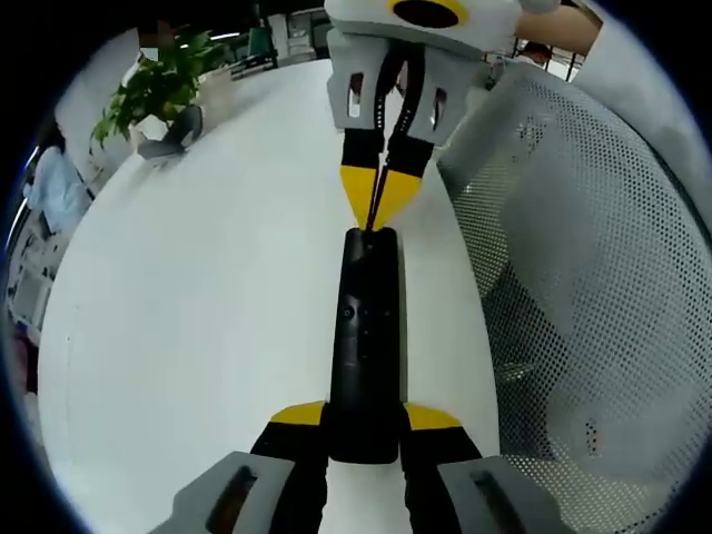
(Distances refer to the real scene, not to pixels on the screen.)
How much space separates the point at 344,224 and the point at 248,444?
186 millimetres

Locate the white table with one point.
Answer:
(200, 312)

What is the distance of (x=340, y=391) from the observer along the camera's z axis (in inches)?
4.57

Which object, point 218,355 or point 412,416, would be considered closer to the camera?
point 412,416

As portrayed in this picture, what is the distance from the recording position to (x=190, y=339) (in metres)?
0.147

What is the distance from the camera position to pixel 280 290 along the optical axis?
166 mm

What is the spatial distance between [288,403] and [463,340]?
0.398 ft

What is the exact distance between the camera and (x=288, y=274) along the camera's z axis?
17.3 centimetres

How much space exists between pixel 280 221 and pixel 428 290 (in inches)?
5.56

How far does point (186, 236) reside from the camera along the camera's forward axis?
19.8 cm

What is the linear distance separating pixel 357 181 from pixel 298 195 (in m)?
0.104

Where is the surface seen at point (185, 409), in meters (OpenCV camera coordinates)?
(-0.140, 0.096, 0.120)

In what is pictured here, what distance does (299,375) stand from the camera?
138 millimetres

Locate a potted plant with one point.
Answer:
(161,89)

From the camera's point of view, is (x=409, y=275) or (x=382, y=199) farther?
(x=409, y=275)

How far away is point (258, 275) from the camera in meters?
0.173

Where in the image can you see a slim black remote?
(365, 334)

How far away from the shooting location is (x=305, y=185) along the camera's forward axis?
0.222 meters

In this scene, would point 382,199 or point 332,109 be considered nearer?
point 332,109

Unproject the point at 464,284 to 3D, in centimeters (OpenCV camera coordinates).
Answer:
(7.2, 0.0, 16.5)
